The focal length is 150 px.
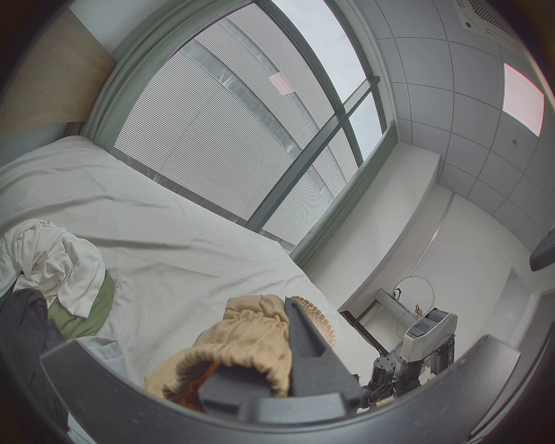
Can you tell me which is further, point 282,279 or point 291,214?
point 291,214

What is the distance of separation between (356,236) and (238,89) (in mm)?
2114

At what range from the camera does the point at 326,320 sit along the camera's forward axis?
2.014 ft

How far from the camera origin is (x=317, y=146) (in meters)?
1.384

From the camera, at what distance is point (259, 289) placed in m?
0.651

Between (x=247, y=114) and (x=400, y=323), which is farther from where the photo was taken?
(x=400, y=323)

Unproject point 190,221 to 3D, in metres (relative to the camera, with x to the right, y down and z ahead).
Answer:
(-0.461, -0.003, 0.729)

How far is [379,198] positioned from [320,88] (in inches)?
64.31

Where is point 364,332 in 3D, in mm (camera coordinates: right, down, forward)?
(1408, 1771, 1864)

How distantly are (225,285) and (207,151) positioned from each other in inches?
37.88

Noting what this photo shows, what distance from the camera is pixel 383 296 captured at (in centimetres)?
169.8

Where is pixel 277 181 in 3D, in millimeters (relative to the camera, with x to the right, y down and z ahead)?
(4, -416, 1495)

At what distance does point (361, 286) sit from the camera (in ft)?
5.819

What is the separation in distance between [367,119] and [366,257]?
1.886 meters

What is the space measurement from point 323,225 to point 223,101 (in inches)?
66.21

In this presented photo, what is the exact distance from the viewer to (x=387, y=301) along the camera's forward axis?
163.7cm

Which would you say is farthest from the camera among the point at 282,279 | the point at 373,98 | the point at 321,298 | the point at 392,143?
the point at 392,143

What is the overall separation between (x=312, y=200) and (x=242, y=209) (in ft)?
2.765

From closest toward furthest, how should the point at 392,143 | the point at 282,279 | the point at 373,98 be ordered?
1. the point at 282,279
2. the point at 373,98
3. the point at 392,143

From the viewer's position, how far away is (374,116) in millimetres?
1665

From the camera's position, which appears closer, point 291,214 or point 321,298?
point 321,298

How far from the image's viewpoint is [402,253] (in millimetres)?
2014

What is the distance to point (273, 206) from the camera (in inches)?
57.25
